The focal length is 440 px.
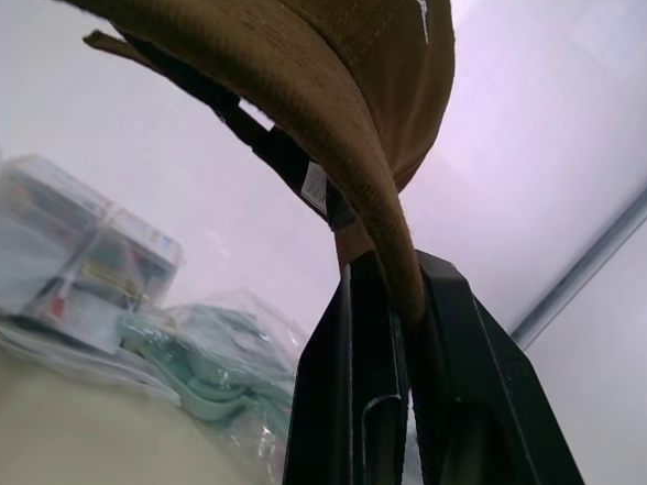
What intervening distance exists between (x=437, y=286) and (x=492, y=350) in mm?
13

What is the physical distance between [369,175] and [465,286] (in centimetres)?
2.6

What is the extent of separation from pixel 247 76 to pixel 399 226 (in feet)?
0.101

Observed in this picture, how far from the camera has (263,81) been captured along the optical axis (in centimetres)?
5.7

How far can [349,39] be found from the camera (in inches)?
4.41

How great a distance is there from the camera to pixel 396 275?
6.9 centimetres

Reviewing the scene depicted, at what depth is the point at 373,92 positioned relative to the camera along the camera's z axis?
0.392 feet

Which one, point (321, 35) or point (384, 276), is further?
point (321, 35)

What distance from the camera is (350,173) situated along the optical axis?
6.1 cm

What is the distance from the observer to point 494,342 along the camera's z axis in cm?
6.5

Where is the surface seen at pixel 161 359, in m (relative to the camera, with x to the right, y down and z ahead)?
(-0.166, 0.119, 0.443)

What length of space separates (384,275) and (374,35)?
7.5 centimetres

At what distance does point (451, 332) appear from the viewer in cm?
6.5

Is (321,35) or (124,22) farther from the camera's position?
(321,35)

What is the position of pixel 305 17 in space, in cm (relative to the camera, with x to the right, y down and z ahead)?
(-0.5, -5.7, 10.8)

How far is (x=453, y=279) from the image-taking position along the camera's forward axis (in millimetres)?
73

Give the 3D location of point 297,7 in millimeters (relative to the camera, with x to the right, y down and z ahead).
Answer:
(-7, -59, 108)

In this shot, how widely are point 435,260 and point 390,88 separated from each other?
0.212 feet

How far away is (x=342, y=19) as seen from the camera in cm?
11.1
